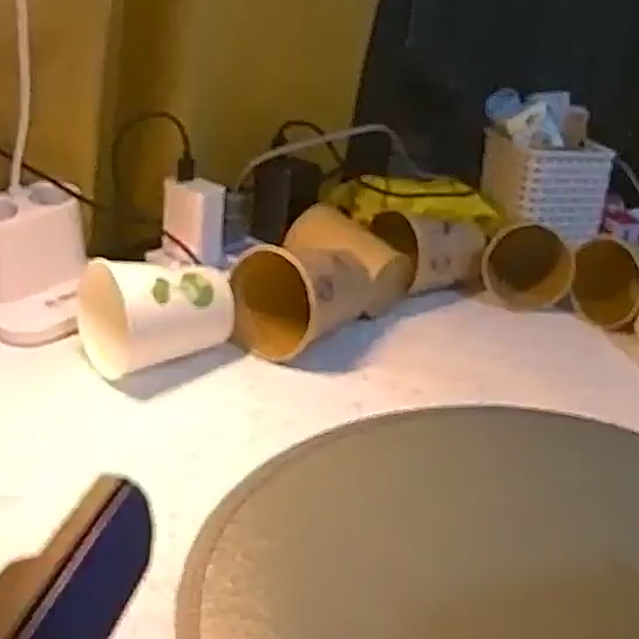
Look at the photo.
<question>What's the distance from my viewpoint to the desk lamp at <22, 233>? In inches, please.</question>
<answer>17 in</answer>
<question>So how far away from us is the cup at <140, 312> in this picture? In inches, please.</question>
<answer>15 in</answer>
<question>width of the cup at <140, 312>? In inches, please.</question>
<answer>2 in</answer>
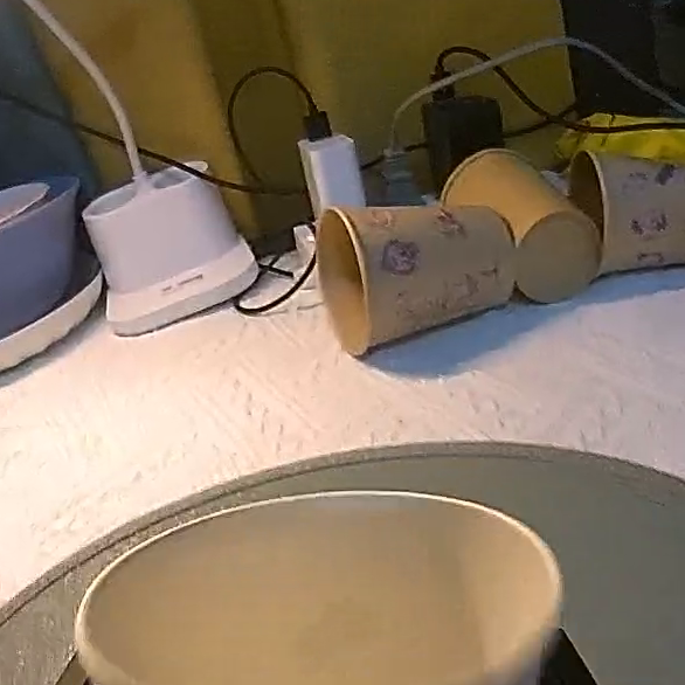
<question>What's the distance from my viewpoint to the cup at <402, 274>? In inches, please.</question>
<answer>12 in</answer>
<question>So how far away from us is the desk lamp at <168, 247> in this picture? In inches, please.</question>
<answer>18 in</answer>
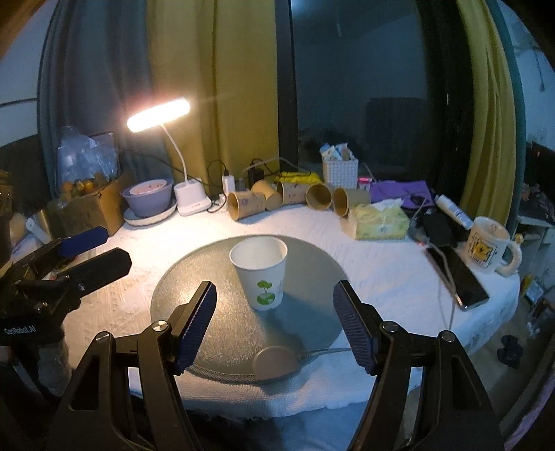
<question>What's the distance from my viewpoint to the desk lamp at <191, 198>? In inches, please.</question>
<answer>24 in</answer>
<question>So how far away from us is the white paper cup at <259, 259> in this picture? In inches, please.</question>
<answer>12 in</answer>
